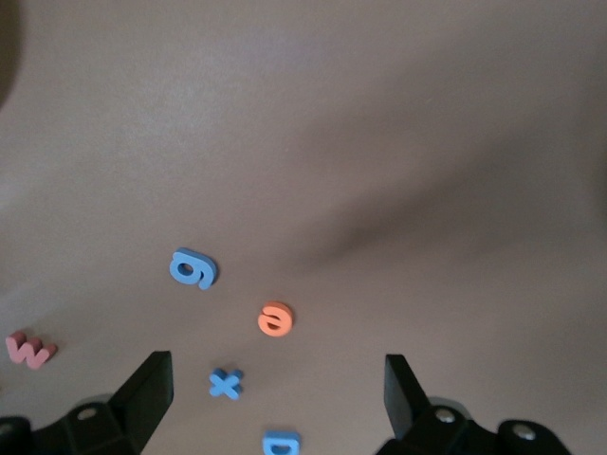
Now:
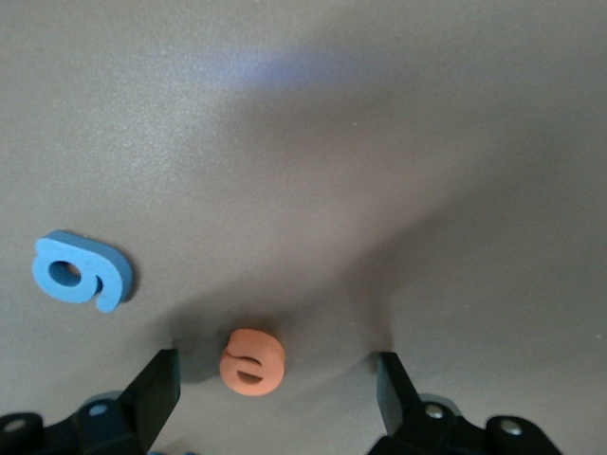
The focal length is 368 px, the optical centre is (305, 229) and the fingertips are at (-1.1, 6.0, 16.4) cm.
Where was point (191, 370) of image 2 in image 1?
[243, 320]
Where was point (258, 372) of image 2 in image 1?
[278, 323]
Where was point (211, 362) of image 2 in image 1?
[253, 317]
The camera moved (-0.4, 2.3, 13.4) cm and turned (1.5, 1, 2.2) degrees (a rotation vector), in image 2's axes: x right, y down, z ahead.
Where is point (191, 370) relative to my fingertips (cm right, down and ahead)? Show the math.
Match in image 1: (243, 320)
Lens distortion: small
With the camera's turn undone = (243, 320) rotated by (-1.5, -1, -2.2) degrees = (240, 333)
Parallax in x = 240 - 191 = 49 px
Pixels from centre = 240 - 305 = -65 px
Depth = (focal length · move right - pixels from centre · move ahead) / parallax = (368 · (-0.4) - (-65) · 13.4) / 49 = (-147.2 - (-871)) / 49 = 723.8 / 49 = 14.8 cm
Right of the camera = (x - centre x) · depth / focal length = (191 - 305) · 14.8 / 368 = -4.6 cm
Down from the camera = (y - centre y) · depth / focal length = (370 - 229) · 14.8 / 368 = 5.7 cm
Offset = (right, down, depth) - fingertips = (-4.6, 5.7, 14.8) - (-1.1, 6.0, 16.4) = (-3.5, -0.3, -1.6) cm
Between the fingers? maybe
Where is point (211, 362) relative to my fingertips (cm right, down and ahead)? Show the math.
Match in image 1: (253, 317)
Lens distortion: small
With the camera's turn undone = (253, 317) rotated by (-1.5, -1, -2.2) degrees = (250, 330)
Parallax in x = 250 - 211 = 39 px
Pixels from centre = 250 - 305 = -55 px
Depth = (focal length · move right - pixels from centre · move ahead) / parallax = (368 · (-0.4) - (-55) · 13.4) / 39 = (-147.2 - (-737)) / 39 = 589.8 / 39 = 15.1 cm
Right of the camera = (x - centre x) · depth / focal length = (211 - 305) · 15.1 / 368 = -3.9 cm
Down from the camera = (y - centre y) · depth / focal length = (362 - 229) · 15.1 / 368 = 5.5 cm
Offset = (right, down, depth) - fingertips = (-3.9, 5.5, 15.1) - (-1.1, 6.0, 16.4) = (-2.8, -0.5, -1.3) cm
Between the fingers? maybe
